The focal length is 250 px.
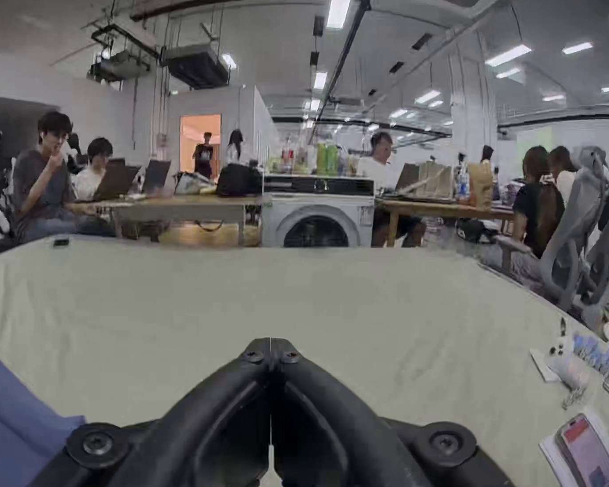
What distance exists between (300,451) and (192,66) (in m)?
5.928

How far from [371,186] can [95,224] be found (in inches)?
62.70

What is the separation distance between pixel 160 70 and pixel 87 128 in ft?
7.857

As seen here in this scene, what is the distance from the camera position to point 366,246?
1.345 meters

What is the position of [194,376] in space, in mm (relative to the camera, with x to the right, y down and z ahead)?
(-149, 192, 301)

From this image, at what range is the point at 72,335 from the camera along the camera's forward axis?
29.9cm

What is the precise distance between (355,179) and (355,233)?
0.279 meters

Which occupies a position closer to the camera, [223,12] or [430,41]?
[223,12]

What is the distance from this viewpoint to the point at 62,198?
3.560 feet

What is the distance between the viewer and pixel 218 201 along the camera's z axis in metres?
1.046

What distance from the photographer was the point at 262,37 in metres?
5.370

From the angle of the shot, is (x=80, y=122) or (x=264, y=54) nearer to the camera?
(x=80, y=122)

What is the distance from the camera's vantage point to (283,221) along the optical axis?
4.210 feet

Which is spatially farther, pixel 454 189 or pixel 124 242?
pixel 454 189

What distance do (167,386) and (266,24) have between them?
7.590 metres

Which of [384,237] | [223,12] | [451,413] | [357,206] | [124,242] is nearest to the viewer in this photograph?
[451,413]

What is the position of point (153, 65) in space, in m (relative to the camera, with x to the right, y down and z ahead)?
(-3.492, -4.321, 4.241)

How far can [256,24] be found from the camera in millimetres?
4870

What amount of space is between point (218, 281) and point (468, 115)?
6.890 metres

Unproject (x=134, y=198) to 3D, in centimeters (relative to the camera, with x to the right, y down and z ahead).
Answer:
(-77.0, -20.4, 95.4)

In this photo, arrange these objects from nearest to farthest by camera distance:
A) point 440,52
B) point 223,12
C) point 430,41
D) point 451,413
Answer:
point 451,413 → point 223,12 → point 440,52 → point 430,41

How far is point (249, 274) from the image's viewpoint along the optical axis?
2.275ft

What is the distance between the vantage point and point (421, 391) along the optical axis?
0.299 metres
